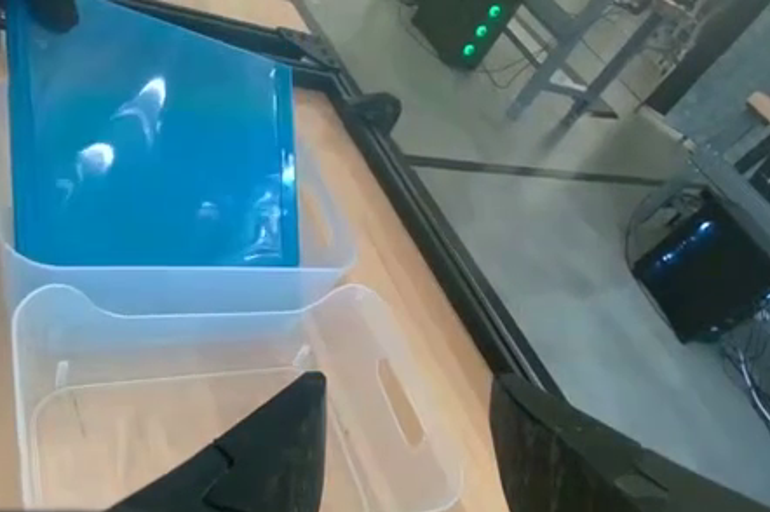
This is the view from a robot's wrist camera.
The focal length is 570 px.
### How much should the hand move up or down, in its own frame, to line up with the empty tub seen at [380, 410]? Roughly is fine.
down: 15 centimetres

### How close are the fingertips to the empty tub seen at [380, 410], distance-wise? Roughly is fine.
30 centimetres

